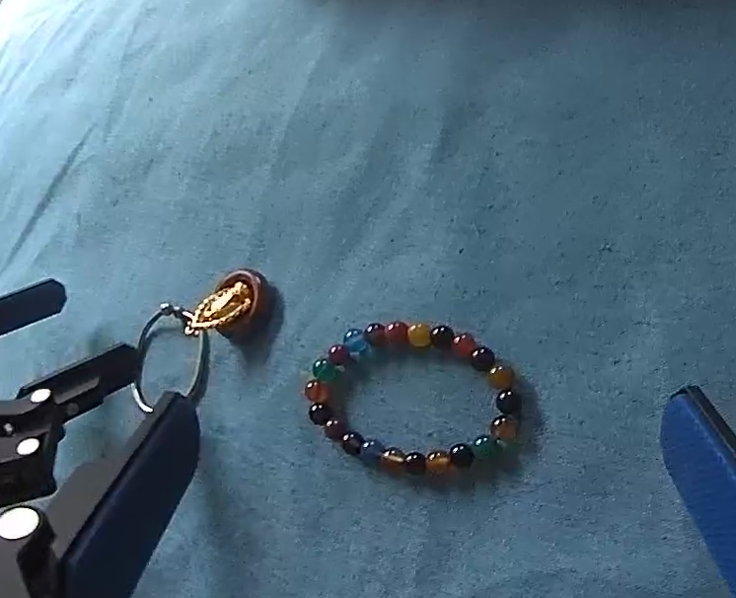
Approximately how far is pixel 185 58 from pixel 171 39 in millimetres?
33

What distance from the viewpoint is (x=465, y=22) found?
24.0cm

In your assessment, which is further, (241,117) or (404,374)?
(241,117)

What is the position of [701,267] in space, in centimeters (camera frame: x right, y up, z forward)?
(10.1, 0.7, 16.4)

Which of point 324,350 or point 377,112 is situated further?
point 377,112

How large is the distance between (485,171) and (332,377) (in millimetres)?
92

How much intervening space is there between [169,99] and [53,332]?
14.9 centimetres

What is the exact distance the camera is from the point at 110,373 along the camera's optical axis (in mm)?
225

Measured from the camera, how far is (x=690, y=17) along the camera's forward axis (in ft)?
0.617

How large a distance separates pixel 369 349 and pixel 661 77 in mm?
143

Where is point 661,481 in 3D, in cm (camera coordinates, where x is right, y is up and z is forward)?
(8.2, -5.4, 15.3)

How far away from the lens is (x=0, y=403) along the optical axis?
0.189 metres

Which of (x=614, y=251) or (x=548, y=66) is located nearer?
(x=614, y=251)

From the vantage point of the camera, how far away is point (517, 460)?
17.6 centimetres

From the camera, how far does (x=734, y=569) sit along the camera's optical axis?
3.01 inches

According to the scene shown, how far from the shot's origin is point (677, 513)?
0.486ft

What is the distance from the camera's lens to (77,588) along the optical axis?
0.230 feet

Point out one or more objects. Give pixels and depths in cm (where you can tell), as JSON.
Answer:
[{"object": "pendant", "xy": [232, 307], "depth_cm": 23.5}, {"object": "bead bracelet", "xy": [413, 403]}]
